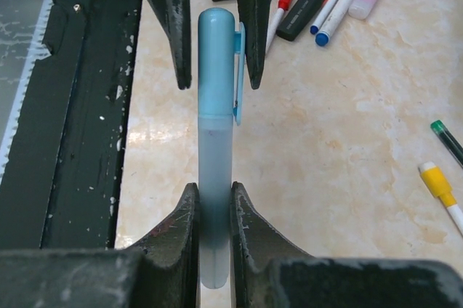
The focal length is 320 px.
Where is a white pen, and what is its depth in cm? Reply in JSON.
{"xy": [433, 176], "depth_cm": 27.5}
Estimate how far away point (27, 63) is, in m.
0.369
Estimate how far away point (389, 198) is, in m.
0.281
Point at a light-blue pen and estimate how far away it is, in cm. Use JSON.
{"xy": [221, 41], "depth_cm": 11.6}
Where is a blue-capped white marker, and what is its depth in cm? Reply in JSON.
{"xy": [330, 25], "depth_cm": 35.0}
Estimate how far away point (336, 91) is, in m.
0.331
